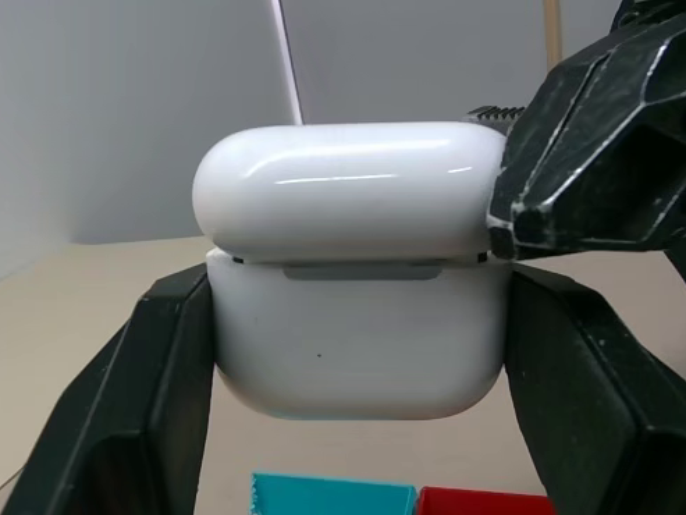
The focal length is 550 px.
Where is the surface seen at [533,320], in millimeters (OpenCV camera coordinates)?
(27, 9, 82)

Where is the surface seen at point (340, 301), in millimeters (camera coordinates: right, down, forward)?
(-1, 7, 85)

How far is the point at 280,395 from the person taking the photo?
90 mm

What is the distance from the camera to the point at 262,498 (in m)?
0.23

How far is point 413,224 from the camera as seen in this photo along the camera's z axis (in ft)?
0.25

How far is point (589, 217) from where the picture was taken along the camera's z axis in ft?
0.21

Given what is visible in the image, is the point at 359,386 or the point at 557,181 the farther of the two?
the point at 359,386

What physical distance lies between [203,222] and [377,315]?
0.098 ft

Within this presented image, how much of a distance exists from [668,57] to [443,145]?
0.093 feet

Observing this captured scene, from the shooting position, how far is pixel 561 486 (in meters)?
0.07

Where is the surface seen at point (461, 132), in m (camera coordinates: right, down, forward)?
(0.016, -0.017, 0.075)

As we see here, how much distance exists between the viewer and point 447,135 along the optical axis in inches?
2.96

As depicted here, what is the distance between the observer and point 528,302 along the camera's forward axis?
0.08 m

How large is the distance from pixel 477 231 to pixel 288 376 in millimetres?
38

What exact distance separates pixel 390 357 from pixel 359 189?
0.03 m

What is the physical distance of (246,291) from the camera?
85 millimetres

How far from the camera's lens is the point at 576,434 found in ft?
0.23

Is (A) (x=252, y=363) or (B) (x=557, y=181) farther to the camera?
(A) (x=252, y=363)

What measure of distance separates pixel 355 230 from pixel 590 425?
0.122ft
